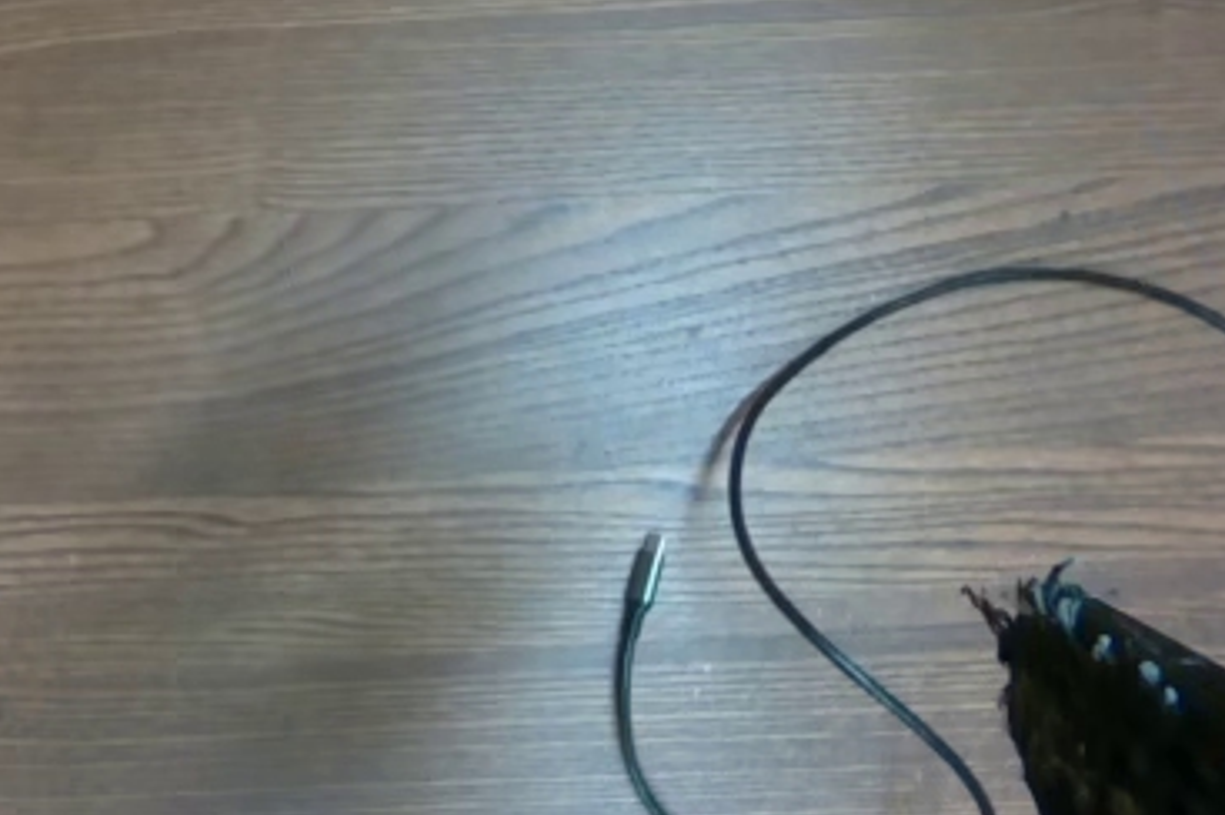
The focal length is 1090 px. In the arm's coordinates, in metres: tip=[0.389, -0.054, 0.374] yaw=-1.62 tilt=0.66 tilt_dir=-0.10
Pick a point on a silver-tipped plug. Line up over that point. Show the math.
Silver-tipped plug: at (642, 592)
Going straight down, the gripper lands at: (462, 510)
Offset right in the image ≈ 0.077 m
Offset up in the image ≈ -0.034 m
Image right, in the arm's axes = (cos(yaw), sin(yaw)) = (cos(-1.62), sin(-1.62)) = (-0.049, -0.999)
Image up, in the arm's axes = (-sin(yaw), cos(yaw)) = (0.999, -0.049)
Move = offset right × image right + offset up × image up = 0.077 × (-0.049, -0.999) + (-0.034) × (0.999, -0.049) = (-0.038, -0.075) m
New position = tip + move = (0.389, -0.054) + (-0.038, -0.075) = (0.351, -0.129) m
Distance to move = √((-0.038)² + (-0.075)²) = 0.084 m
Lined up before the move (within 0.02 m)? 0.084 ≥ 0.02, so no
